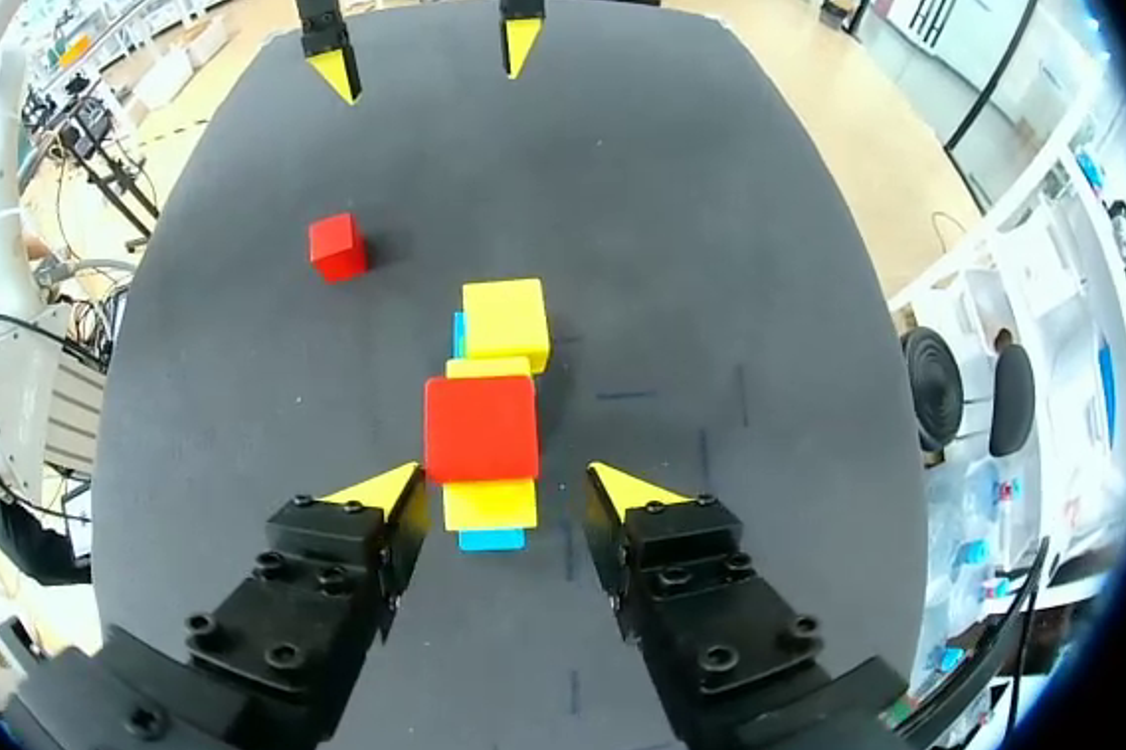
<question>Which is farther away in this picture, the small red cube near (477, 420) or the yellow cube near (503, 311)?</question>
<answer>the yellow cube</answer>
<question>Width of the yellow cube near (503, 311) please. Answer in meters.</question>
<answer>0.029 metres</answer>
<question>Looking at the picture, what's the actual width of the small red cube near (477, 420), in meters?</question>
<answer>0.029 metres</answer>
